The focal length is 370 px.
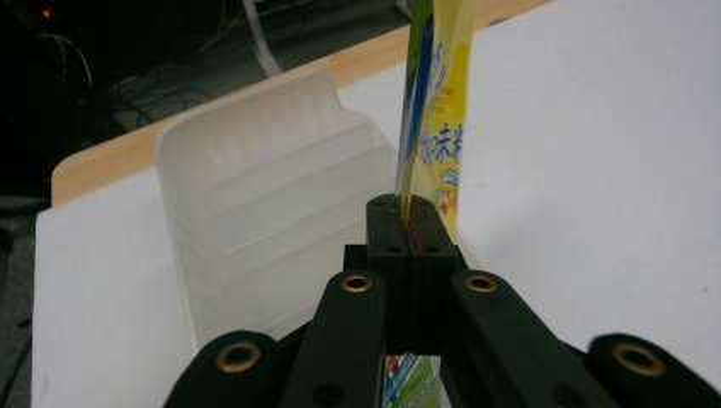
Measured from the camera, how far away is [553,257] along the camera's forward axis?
10.00 inches

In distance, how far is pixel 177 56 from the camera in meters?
1.551

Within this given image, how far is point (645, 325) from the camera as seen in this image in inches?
8.76

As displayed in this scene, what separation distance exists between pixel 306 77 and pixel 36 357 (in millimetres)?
262

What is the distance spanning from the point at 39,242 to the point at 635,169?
49.0cm

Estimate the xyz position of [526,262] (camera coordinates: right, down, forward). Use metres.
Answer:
(0.114, 0.040, 0.254)

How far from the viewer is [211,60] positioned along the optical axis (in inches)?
64.19

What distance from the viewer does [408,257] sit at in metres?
0.082

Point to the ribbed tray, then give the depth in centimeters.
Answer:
[255,211], 22.4 centimeters

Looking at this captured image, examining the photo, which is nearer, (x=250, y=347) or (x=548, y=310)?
(x=250, y=347)

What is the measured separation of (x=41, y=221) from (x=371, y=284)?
0.373m

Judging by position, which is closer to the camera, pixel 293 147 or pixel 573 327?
pixel 573 327

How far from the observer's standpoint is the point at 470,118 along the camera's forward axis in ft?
1.129

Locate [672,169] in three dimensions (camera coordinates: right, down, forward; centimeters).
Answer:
(24.6, -2.8, 28.9)

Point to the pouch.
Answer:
(434,135)

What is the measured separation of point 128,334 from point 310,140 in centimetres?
18.4

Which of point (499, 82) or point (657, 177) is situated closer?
point (657, 177)

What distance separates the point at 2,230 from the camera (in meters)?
1.123

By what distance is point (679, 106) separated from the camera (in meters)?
0.328
